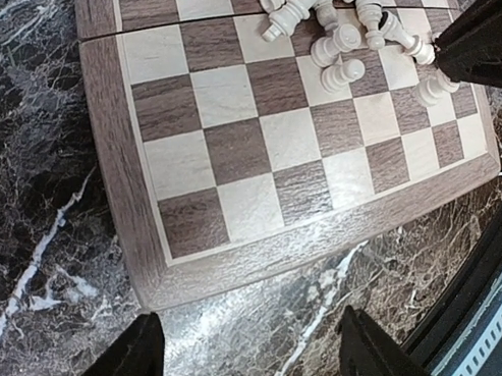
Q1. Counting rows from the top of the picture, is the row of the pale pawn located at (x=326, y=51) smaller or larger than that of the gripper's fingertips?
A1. smaller

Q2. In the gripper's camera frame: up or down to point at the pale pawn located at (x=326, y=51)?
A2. up

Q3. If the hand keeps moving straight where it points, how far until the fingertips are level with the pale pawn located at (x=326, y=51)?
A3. 12.8 cm

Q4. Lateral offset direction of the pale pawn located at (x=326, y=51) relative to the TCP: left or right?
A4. right

